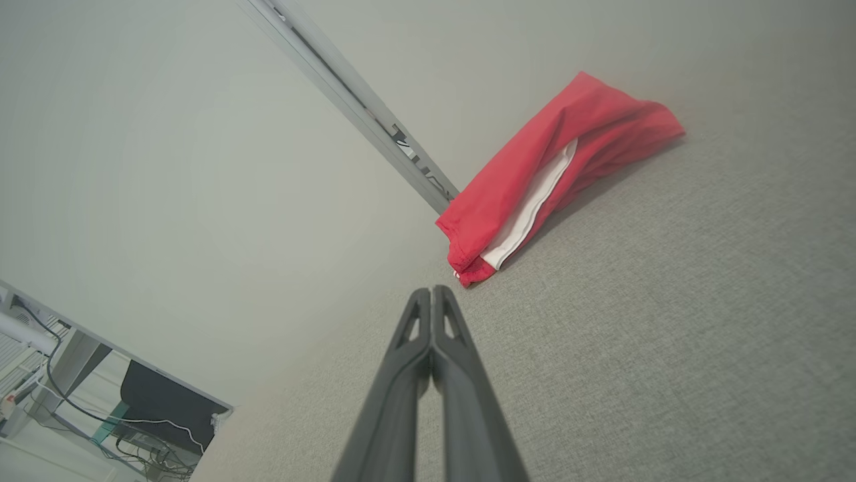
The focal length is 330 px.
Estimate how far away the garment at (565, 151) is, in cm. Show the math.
True size ≈ 21.6 cm
Edge pixels: (448, 237), (636, 100)
Size in pixels = sqrt((636 - 448)^2 + (237 - 100)^2) = 233 px
Depth = focal length * true size / size in pixels = 330 * 21.6 / 233 = 30.6 cm
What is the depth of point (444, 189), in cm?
73.2
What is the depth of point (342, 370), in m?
0.414
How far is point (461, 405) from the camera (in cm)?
6.7
